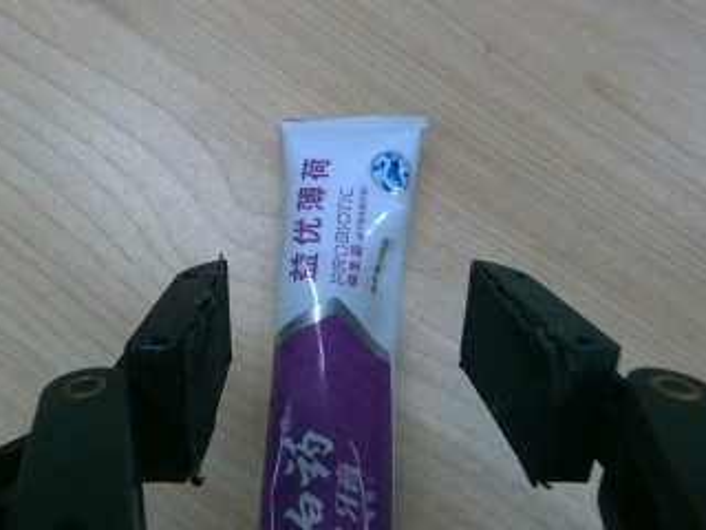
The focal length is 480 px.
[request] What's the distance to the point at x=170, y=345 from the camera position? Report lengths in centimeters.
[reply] Roughly 6.7 centimeters from the viewpoint.
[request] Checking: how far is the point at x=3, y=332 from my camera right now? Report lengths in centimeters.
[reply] Estimated at 13.5 centimeters.
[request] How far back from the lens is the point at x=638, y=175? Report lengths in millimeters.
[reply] 169 millimeters or so.
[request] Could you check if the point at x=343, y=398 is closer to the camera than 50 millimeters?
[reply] no
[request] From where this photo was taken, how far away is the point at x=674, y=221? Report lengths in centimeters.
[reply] Roughly 16.7 centimeters.
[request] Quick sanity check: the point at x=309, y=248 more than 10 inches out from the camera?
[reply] no
